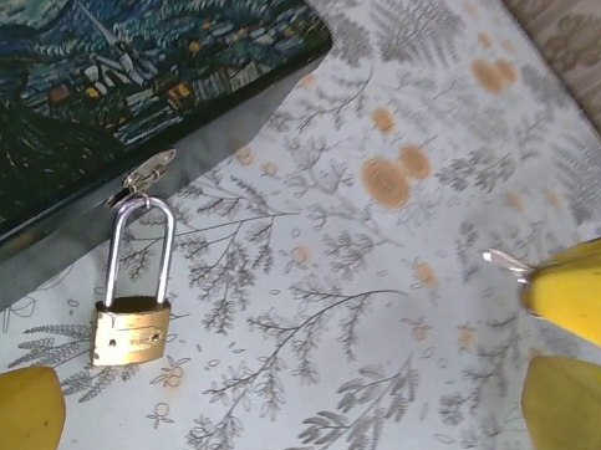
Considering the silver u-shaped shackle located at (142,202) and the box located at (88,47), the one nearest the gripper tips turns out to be the silver u-shaped shackle.
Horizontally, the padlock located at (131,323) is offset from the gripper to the left.
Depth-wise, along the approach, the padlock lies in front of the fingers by 8.3 cm.
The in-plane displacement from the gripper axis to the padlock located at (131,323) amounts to 6.2 cm to the left and 5.3 cm down.
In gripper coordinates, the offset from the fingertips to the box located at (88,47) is 6.8 cm to the left, 5.0 cm up and 10.1 cm forward.
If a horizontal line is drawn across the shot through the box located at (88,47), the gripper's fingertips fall below it.
